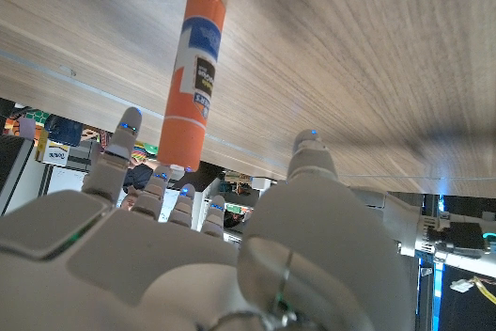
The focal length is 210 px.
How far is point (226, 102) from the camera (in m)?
0.276
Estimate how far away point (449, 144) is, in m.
0.269
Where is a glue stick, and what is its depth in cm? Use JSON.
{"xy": [192, 80], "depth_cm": 12.5}
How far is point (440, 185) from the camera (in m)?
0.472
